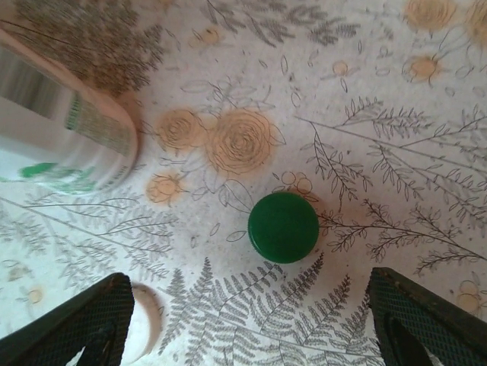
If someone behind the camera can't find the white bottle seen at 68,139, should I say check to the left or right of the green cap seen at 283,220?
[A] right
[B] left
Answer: [B] left
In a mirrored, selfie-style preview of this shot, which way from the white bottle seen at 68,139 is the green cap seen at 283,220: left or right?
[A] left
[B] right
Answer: [A] left
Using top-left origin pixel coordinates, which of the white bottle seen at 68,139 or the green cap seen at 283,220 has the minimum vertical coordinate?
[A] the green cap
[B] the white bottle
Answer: [B] the white bottle
